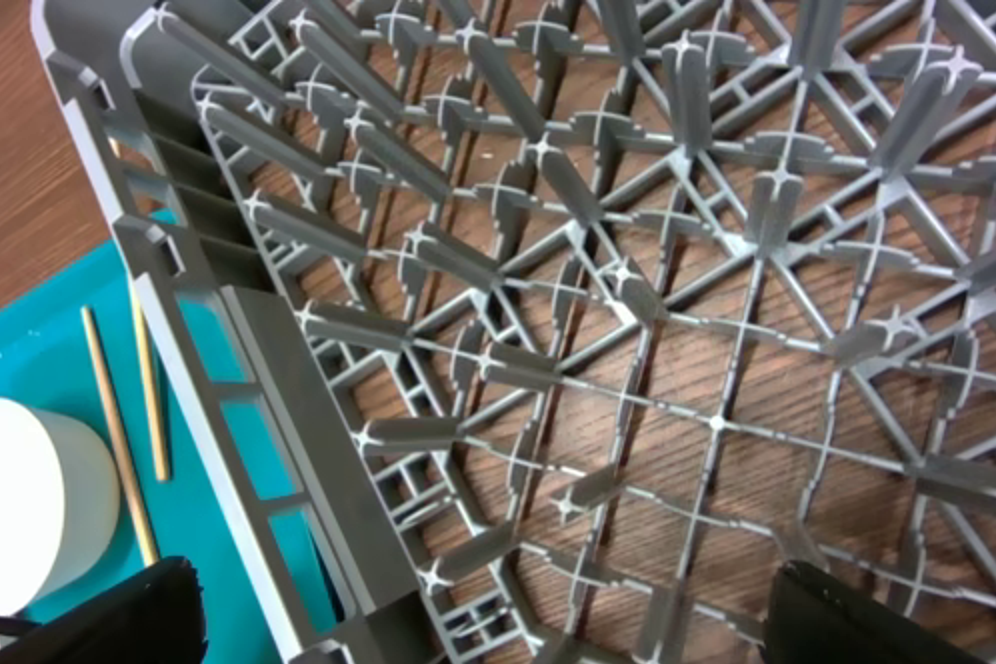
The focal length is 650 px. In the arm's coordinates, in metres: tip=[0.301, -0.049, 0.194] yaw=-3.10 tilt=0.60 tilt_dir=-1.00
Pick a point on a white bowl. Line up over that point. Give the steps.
White bowl: pixel (19, 487)
Where the gripper would land: (632, 473)
Gap right in the image ≈ -0.321 m
Gap up in the image ≈ -0.016 m
Image right, in the arm's axes = (cos(yaw), sin(yaw)) = (cos(-3.10), sin(-3.10)) = (-0.999, -0.042)
Image up, in the arm's axes = (-sin(yaw), cos(yaw)) = (0.042, -0.999)
Move = gap right · image right + gap up · image up = -0.321 · (-0.999, -0.042) + (-0.016) · (0.042, -0.999) = (0.320, 0.029) m
Target = tip + move = (0.301, -0.049) + (0.320, 0.029) = (0.621, -0.020) m
Length of the move = √(0.320² + 0.029²) = 0.321 m
Already lined up (within 0.02 m)? 0.321 ≥ 0.02, so no
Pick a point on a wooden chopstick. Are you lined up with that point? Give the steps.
Wooden chopstick: pixel (125, 467)
Where the gripper would land: (632, 473)
Gap right in the image ≈ -0.289 m
Gap up in the image ≈ -0.006 m
Image right, in the arm's axes = (cos(yaw), sin(yaw)) = (cos(-3.10), sin(-3.10)) = (-0.999, -0.042)
Image up, in the arm's axes = (-sin(yaw), cos(yaw)) = (0.042, -0.999)
Move = gap right · image right + gap up · image up = -0.289 · (-0.999, -0.042) + (-0.006) · (0.042, -0.999) = (0.288, 0.018) m
Target = tip + move = (0.301, -0.049) + (0.288, 0.018) = (0.589, -0.031) m
Length of the move = √(0.288² + 0.018²) = 0.289 m
Lined up (within 0.02 m)? 0.289 ≥ 0.02, so no
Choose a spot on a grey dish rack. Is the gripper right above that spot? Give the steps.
Grey dish rack: pixel (189, 77)
Where the gripper would land: (632, 473)
Gap right in the image ≈ -0.236 m
Gap up in the image ≈ 0.212 m
Image right, in the arm's axes = (cos(yaw), sin(yaw)) = (cos(-3.10), sin(-3.10)) = (-0.999, -0.042)
Image up, in the arm's axes = (-sin(yaw), cos(yaw)) = (0.042, -0.999)
Move = gap right · image right + gap up · image up = -0.236 · (-0.999, -0.042) + 0.212 · (0.042, -0.999) = (0.245, -0.202) m
Target = tip + move = (0.301, -0.049) + (0.245, -0.202) = (0.546, -0.251) m
Length of the move = √(0.245² + (-0.202)²) = 0.318 m
Lined up (within 0.02 m)? 0.318 ≥ 0.02, so no
